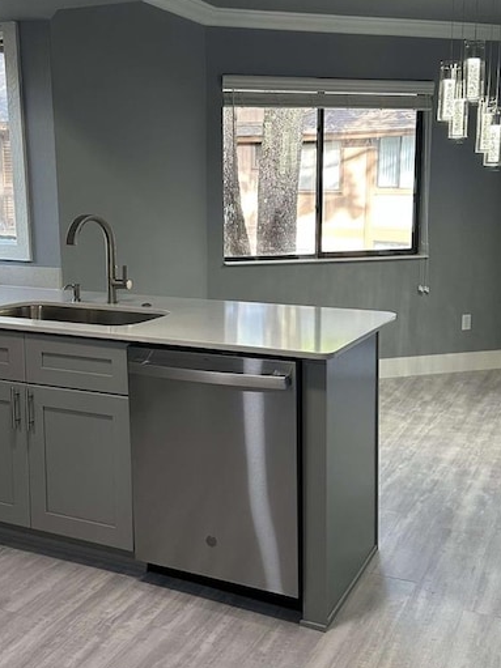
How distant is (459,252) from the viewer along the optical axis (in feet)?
18.8

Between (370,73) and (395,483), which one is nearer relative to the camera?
(395,483)

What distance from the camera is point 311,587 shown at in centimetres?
250

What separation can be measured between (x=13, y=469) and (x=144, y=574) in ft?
2.13

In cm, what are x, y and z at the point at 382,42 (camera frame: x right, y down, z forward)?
(94, -207, 536)

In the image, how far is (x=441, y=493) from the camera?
3.61 m

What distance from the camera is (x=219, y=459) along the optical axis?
2.54 m

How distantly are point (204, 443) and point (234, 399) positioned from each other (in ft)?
0.66

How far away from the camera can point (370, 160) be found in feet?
18.1

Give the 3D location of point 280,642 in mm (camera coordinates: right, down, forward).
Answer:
(93, 963, 2441)

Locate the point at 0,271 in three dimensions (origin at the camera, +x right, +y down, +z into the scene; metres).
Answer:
(-1.27, -0.32, 3.87)

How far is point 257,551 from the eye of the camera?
254 centimetres

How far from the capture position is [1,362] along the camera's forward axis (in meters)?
2.92

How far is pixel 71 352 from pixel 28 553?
85 centimetres

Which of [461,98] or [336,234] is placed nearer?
[461,98]

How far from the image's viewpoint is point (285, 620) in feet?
8.39

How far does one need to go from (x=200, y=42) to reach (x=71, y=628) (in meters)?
3.72

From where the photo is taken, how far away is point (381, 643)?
2449 mm

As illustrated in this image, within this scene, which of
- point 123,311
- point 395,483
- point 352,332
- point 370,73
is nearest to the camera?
point 352,332

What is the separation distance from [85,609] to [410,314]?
3722 mm

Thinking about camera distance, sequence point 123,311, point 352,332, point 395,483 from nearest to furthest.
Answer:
point 352,332 < point 123,311 < point 395,483

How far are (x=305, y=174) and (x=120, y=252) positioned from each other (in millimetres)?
1740

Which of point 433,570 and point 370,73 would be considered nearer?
point 433,570
